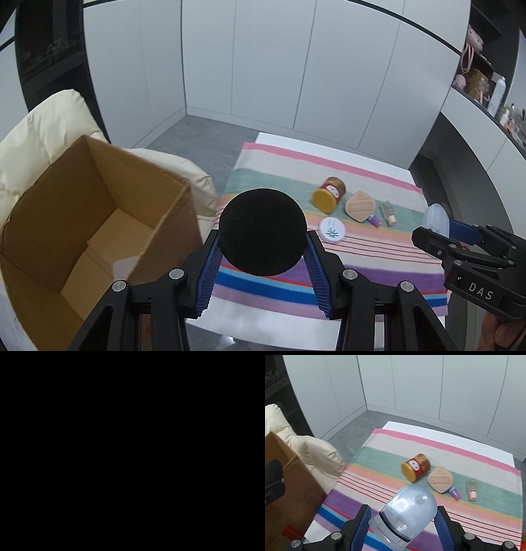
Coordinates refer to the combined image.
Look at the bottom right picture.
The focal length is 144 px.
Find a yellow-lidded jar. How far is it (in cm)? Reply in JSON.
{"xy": [416, 466], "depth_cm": 36.6}
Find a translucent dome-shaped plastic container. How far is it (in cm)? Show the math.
Location: (407, 513)
Endpoints: (389, 501), (421, 532)
Span in pixels = sqrt((421 - 389)^2 + (532 - 501)^2) = 45 px
Actual span: about 3.5 cm
Depth = focal length * actual span / span in pixels = 144 * 3.5 / 45 = 11.2 cm
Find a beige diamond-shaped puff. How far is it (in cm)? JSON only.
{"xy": [441, 479], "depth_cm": 35.6}
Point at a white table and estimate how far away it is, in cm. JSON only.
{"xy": [400, 425], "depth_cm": 57.3}
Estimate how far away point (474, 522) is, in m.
0.312
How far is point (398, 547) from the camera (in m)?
0.110
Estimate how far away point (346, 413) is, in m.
1.374
